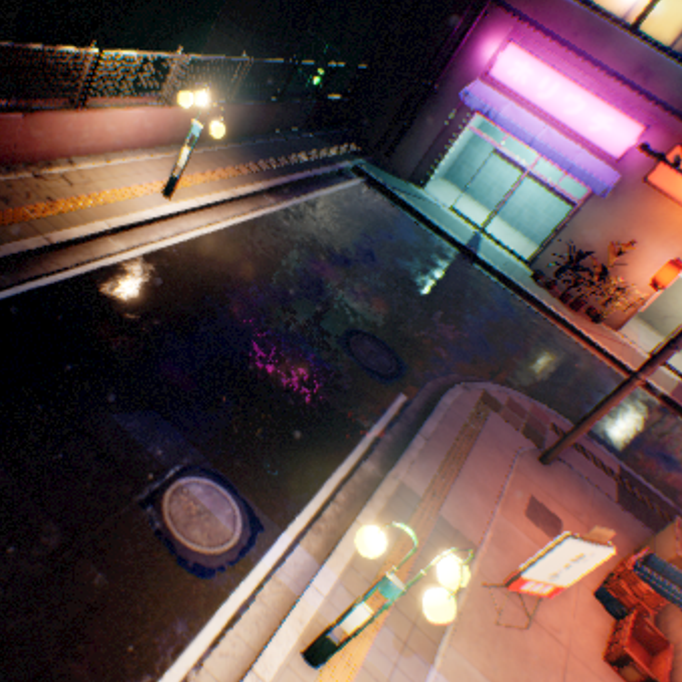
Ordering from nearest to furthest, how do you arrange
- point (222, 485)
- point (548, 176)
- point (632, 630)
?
point (222, 485)
point (632, 630)
point (548, 176)

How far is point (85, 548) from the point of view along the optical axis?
670 centimetres

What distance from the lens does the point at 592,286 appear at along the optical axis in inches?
825

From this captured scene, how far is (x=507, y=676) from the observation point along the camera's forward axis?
333 inches

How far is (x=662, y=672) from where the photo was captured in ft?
31.4

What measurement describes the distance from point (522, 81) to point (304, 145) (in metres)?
6.64

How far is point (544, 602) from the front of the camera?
9.88 metres

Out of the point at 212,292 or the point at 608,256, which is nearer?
the point at 212,292

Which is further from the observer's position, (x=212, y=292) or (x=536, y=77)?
(x=536, y=77)

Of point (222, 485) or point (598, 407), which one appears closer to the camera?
point (222, 485)

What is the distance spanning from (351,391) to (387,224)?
8327 millimetres

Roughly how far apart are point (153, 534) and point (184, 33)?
108ft

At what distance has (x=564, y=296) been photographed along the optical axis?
20.6 meters

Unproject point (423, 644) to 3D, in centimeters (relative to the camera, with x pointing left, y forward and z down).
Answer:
(-93, 807, 363)

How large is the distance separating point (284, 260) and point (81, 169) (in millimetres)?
4536

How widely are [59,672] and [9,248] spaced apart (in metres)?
6.02

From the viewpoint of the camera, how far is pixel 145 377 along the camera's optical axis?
900 cm

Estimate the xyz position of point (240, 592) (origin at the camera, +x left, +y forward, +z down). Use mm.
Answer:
(1186, 7396, 2860)

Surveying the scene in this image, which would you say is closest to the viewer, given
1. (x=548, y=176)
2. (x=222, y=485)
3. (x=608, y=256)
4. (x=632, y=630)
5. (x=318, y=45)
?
(x=222, y=485)

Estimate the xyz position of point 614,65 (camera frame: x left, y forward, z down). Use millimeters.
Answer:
(-7393, 18498, -7632)

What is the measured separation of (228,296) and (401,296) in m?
5.21

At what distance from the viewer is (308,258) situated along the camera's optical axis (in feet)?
47.4

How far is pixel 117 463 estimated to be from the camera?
25.2ft
